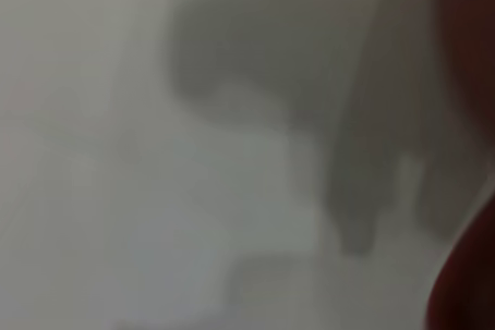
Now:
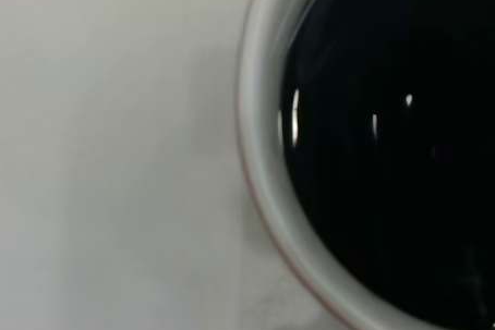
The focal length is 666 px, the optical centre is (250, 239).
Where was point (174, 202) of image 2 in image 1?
out of view
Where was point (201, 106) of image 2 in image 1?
out of view
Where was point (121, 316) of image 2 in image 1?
out of view
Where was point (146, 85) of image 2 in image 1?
out of view
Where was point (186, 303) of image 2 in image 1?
out of view
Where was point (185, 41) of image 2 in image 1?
out of view
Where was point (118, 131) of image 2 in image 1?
out of view
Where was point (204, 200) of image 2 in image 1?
out of view
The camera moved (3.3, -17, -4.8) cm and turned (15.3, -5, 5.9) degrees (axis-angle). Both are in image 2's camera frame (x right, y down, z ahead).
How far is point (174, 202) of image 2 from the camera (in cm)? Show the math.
Match in image 1: out of view, so can't triangulate
Estimated depth ~ 21.8 cm
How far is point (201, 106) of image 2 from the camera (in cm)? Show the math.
Match in image 1: out of view, so can't triangulate
Estimated depth ~ 21.4 cm
